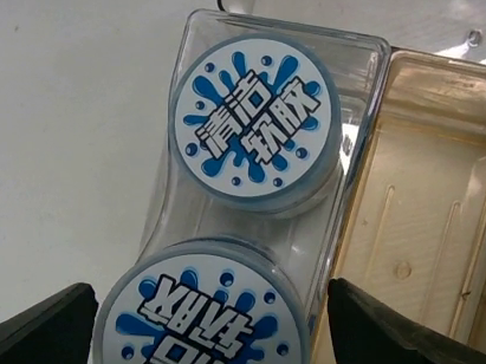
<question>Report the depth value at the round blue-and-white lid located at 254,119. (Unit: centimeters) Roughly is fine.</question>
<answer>17</answer>
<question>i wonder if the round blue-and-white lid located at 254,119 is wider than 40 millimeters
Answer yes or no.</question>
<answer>Yes.</answer>
